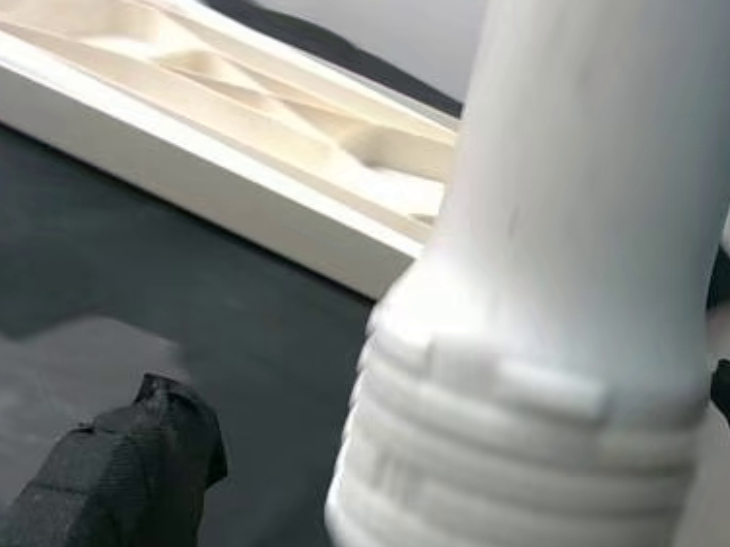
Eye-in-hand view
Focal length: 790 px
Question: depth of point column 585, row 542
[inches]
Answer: I'd estimate 3.7 in.

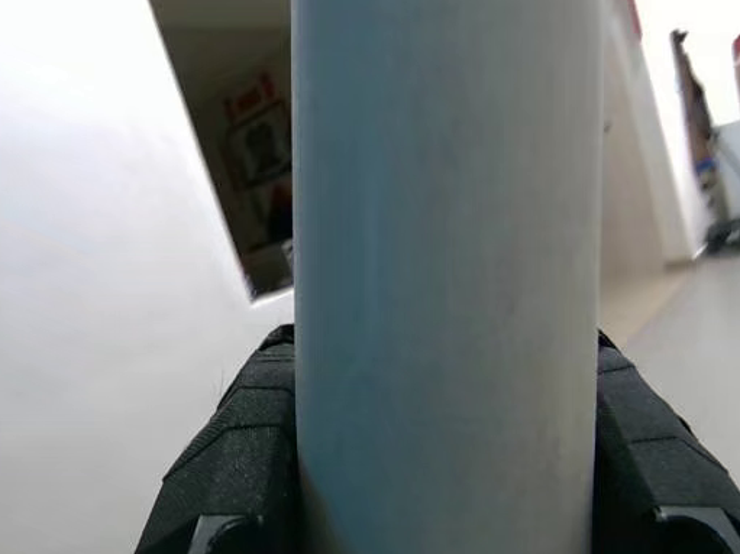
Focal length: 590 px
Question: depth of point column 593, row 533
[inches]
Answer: I'd estimate 2.6 in.

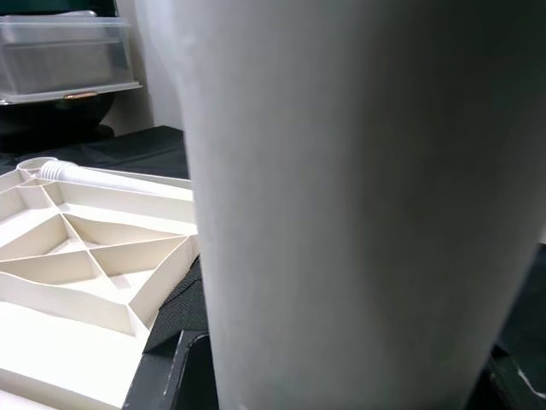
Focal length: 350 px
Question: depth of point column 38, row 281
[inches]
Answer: I'd estimate 12.2 in.

